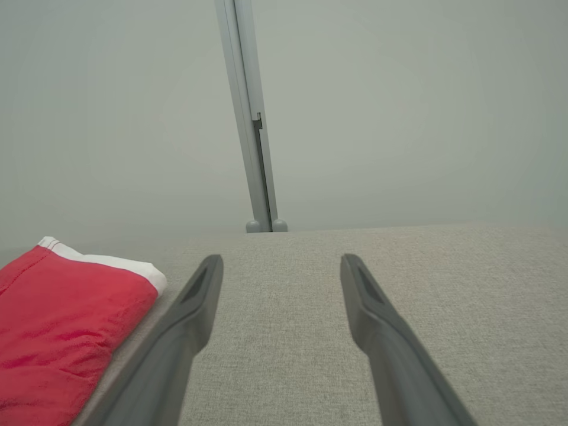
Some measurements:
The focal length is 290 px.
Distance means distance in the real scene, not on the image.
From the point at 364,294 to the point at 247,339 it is 0.18m.
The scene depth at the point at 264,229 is 0.78m.
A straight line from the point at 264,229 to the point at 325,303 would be 0.53m long.
